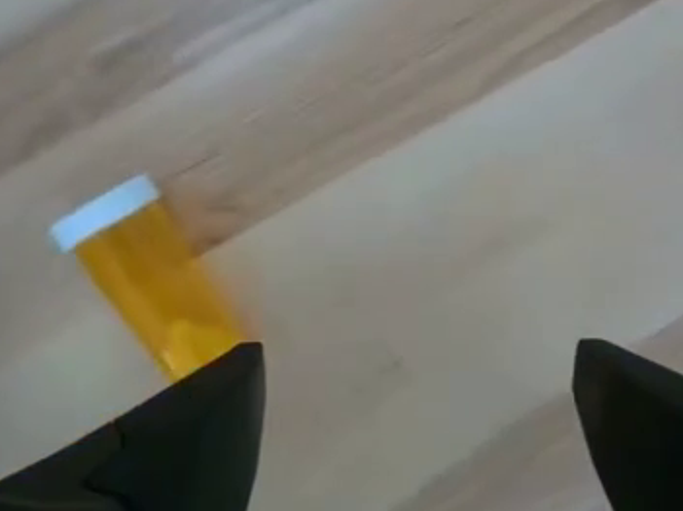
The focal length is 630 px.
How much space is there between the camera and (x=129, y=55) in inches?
6.36

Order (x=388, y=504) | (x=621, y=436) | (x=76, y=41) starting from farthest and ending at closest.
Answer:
(x=388, y=504) → (x=76, y=41) → (x=621, y=436)

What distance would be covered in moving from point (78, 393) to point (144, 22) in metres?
0.101

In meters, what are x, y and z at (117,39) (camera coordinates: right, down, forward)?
(-0.056, -0.055, 0.161)

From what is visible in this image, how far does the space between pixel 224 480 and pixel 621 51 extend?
0.153 meters

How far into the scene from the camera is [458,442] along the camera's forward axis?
0.609 feet

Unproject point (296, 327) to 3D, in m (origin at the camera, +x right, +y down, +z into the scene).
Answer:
(-0.012, 0.020, 0.176)

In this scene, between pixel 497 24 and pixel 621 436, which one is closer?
pixel 621 436

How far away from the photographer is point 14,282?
0.168 m

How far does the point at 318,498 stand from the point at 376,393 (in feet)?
0.119

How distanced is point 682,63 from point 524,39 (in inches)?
1.82

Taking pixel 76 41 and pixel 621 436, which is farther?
pixel 76 41

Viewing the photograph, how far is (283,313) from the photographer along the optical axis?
0.175 metres

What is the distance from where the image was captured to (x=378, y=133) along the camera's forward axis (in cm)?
16.9

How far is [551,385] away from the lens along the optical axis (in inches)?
7.28

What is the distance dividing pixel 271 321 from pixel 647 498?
112 millimetres

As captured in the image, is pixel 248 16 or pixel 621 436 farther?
pixel 248 16

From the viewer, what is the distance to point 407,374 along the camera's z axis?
0.181 metres

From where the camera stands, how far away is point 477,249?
0.177m

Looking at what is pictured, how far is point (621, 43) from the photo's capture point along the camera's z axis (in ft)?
0.559

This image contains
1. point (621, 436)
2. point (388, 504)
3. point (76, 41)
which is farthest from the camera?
point (388, 504)

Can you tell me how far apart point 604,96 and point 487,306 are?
0.219 ft

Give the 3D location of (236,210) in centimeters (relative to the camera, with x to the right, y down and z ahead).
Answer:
(-2.8, -1.2, 17.0)
